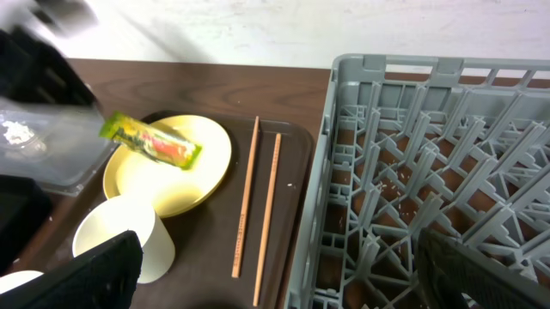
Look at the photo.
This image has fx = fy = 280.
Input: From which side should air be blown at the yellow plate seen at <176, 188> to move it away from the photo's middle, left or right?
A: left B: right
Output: B
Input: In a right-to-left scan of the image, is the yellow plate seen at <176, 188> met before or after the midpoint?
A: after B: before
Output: A
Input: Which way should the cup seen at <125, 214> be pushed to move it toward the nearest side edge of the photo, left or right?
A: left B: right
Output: A
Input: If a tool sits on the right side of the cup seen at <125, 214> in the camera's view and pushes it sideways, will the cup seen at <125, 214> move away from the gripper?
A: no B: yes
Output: B
